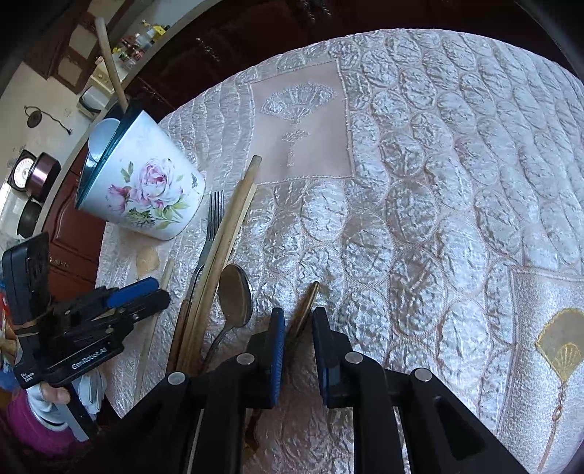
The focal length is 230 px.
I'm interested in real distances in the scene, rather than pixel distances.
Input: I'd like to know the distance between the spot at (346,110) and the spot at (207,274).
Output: Approximately 17.9 cm
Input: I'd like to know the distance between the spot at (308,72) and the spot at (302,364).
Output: Approximately 24.8 cm
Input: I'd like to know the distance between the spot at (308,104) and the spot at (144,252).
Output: Approximately 25.9 cm
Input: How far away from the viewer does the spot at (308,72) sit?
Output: Approximately 16.6 cm
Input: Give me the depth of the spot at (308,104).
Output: Approximately 17.7 cm
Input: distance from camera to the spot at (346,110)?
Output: Approximately 15.9 cm
